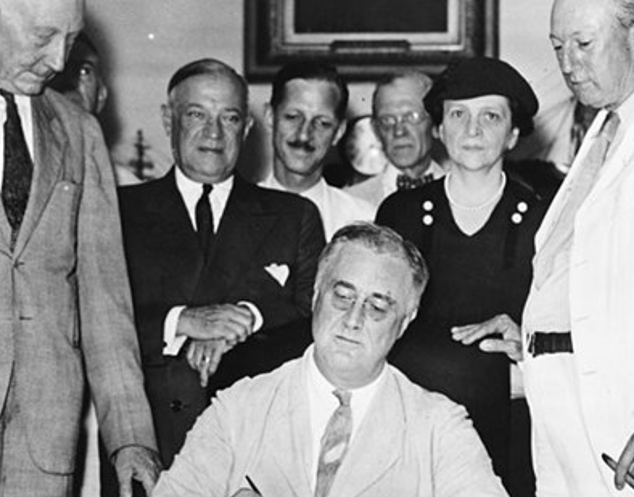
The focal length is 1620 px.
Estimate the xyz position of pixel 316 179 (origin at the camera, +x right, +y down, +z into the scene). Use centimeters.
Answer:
(0, -22, 525)

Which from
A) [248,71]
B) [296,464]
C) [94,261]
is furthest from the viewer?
[248,71]

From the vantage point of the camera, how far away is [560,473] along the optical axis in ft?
12.6

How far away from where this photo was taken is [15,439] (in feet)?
12.3

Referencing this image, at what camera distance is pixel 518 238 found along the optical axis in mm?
4233

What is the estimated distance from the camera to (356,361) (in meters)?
3.42

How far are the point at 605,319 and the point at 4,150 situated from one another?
1.45m

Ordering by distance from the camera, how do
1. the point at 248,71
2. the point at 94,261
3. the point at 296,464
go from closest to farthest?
the point at 296,464
the point at 94,261
the point at 248,71

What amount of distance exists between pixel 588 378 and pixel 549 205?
79 cm

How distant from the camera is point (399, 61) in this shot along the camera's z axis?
6.84m

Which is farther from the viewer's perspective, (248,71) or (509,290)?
(248,71)

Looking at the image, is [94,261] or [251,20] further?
[251,20]

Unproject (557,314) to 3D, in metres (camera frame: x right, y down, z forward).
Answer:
(0.56, 0.15, 3.76)

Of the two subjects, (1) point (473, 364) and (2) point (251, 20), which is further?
(2) point (251, 20)

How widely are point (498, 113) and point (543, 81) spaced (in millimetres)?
2608

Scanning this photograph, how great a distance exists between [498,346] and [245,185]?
1.12m

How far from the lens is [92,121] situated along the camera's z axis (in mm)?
4111

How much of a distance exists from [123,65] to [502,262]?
10.6 feet

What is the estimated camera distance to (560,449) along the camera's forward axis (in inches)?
148

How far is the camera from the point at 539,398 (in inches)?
148

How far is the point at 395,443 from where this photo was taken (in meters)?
3.37

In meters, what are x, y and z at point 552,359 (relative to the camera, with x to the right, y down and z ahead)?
(0.55, 0.26, 3.74)

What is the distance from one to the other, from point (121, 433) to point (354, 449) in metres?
0.75
